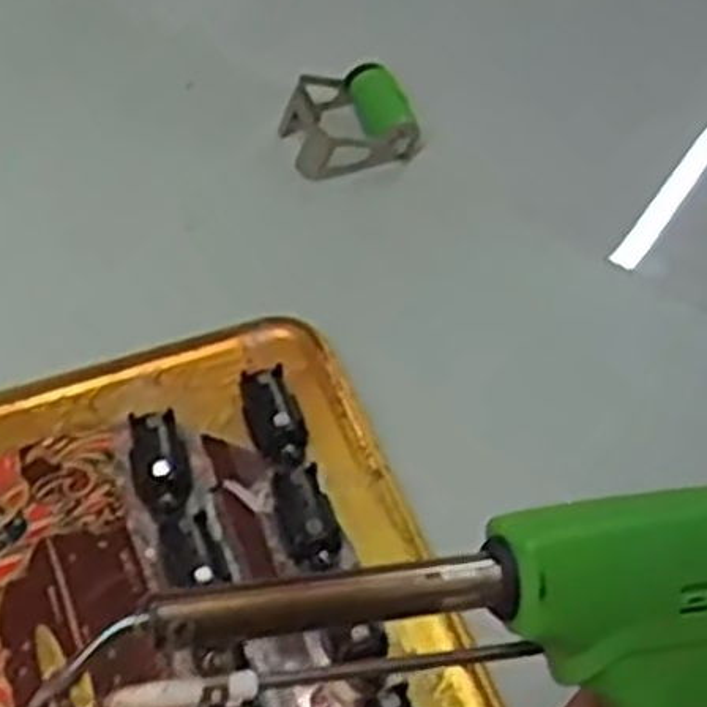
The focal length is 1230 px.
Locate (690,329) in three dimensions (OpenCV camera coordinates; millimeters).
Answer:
(131, -9, 477)

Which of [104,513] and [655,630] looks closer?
[655,630]

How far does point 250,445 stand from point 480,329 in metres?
0.173

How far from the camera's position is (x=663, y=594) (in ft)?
0.920

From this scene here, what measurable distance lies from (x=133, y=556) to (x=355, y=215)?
199mm

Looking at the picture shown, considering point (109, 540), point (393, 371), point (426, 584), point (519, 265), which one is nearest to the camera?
point (426, 584)

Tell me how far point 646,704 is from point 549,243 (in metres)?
0.235

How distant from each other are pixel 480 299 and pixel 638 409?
3.31 inches

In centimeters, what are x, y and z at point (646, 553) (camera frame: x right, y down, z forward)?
(6.7, 4.5, 27.8)

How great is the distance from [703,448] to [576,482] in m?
0.074

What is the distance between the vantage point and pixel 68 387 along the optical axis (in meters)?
0.410

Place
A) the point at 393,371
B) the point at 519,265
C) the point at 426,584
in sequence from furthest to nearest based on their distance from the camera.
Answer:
1. the point at 393,371
2. the point at 519,265
3. the point at 426,584

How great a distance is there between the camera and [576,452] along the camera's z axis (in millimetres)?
570

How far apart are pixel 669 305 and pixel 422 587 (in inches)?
9.28

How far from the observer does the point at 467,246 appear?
0.507m

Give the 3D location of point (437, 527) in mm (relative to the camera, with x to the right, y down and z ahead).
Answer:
(43, 89, 625)

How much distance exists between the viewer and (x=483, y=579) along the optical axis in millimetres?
277

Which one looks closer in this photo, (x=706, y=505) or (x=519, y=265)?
(x=706, y=505)

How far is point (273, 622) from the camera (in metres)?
0.264

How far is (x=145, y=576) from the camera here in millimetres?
371

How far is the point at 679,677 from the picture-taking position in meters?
0.283

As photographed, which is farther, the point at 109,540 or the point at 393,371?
the point at 393,371

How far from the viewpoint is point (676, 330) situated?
483mm
